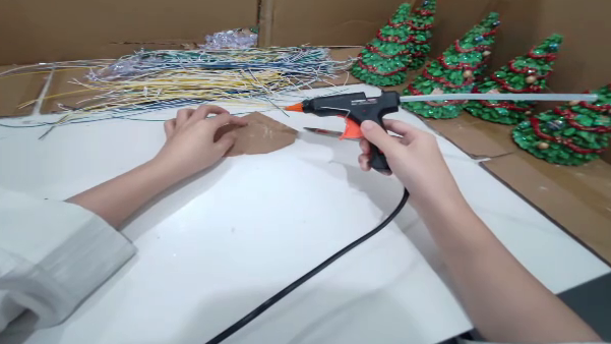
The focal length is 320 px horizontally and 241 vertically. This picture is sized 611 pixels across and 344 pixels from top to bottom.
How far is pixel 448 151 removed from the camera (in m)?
0.44

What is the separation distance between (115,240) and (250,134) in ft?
0.68

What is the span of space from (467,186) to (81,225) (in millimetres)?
391

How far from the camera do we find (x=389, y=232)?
344 mm

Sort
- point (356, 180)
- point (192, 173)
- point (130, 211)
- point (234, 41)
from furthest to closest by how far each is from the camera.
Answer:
point (234, 41) → point (356, 180) → point (192, 173) → point (130, 211)

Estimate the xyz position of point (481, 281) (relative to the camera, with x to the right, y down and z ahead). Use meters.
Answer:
(0.132, 0.105, 0.274)

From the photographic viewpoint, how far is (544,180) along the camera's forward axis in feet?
1.36

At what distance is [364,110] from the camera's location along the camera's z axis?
12.31 inches

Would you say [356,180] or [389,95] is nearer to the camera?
[389,95]

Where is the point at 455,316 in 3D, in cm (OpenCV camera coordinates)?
(11.8, 14.7, 29.7)

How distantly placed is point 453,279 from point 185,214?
0.804 ft

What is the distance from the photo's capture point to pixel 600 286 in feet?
1.20

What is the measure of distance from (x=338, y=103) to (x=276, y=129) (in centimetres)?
12.5

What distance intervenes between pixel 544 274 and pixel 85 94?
599 mm

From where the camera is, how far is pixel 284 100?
0.47m

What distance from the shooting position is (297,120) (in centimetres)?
44.4

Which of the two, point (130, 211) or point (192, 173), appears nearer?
point (130, 211)

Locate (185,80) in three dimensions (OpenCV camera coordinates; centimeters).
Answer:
(-18.6, -18.6, 45.6)

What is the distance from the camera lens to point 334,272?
1.004 ft

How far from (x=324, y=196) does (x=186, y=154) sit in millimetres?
158

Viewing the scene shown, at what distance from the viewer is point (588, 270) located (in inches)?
13.49

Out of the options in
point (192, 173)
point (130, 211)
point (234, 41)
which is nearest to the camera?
point (130, 211)

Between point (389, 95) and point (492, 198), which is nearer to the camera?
point (389, 95)
